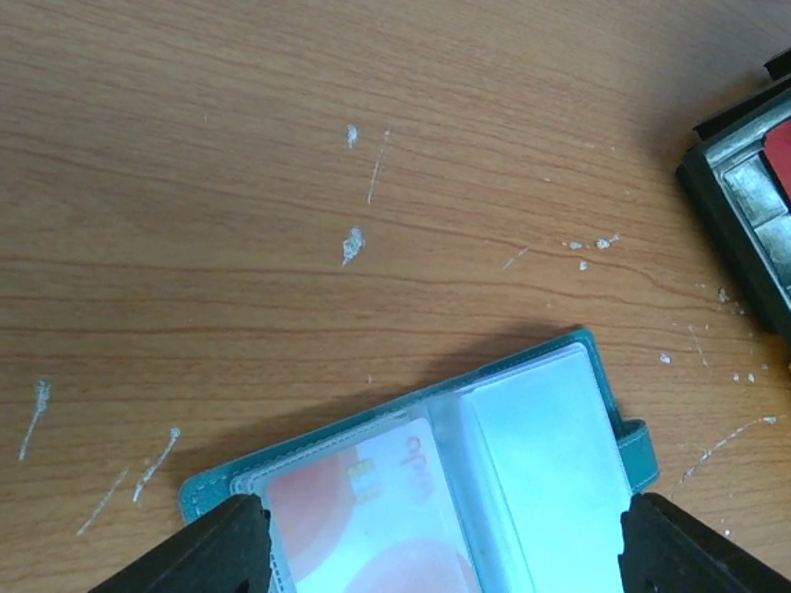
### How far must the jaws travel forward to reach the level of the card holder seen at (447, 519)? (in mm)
around 55 millimetres

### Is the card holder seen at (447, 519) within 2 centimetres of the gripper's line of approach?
no

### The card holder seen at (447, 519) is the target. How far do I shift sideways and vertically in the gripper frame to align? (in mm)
right 2 millimetres / down 51 millimetres

